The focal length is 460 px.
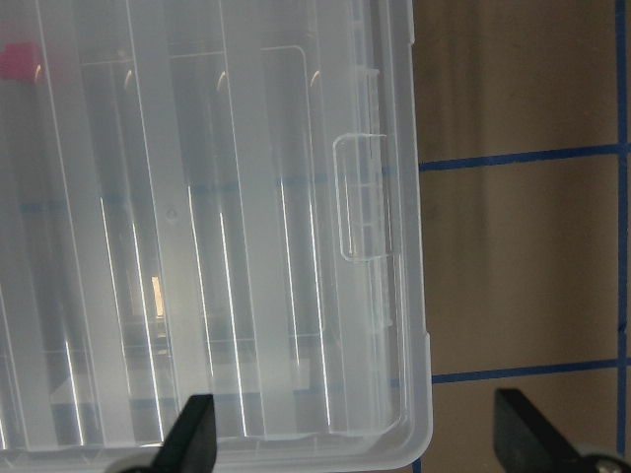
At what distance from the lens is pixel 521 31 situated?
464 mm

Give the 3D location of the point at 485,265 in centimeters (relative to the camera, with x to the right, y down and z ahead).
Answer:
(18.4, 3.2, 50.2)

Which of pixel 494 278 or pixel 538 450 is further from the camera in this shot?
pixel 494 278

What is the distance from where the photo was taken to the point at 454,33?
465mm

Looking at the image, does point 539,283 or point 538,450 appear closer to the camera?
point 538,450

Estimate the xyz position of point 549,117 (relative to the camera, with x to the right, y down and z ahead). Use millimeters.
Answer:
(242, -124, 477)

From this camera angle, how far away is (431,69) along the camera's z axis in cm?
47.1

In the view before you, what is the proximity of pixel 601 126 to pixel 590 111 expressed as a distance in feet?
0.067

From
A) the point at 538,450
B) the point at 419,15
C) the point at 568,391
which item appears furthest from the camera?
the point at 568,391

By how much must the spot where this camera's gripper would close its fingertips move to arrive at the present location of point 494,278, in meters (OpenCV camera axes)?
(0.183, -0.012, 0.344)

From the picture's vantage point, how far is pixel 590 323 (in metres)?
0.511

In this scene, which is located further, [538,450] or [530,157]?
[530,157]

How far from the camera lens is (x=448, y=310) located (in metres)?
0.510

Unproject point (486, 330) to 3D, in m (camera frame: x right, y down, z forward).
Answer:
(0.189, 0.105, 0.513)

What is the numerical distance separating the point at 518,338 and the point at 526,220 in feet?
0.438

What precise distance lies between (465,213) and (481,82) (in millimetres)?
136

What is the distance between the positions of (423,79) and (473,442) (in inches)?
16.30

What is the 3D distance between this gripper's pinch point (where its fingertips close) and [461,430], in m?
0.436

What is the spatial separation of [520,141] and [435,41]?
0.136m

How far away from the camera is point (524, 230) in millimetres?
496

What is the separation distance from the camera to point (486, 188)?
489 millimetres

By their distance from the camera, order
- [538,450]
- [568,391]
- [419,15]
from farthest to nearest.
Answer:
[568,391] > [419,15] > [538,450]

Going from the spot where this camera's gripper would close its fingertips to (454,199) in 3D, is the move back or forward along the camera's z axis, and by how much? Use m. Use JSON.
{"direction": "forward", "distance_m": 0.331}

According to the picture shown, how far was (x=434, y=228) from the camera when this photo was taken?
19.53 inches

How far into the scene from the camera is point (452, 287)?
19.91 inches

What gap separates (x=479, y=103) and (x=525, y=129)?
5.5 cm

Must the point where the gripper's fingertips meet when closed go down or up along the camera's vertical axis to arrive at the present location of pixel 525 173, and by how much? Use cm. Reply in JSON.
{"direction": "up", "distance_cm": 12.4}
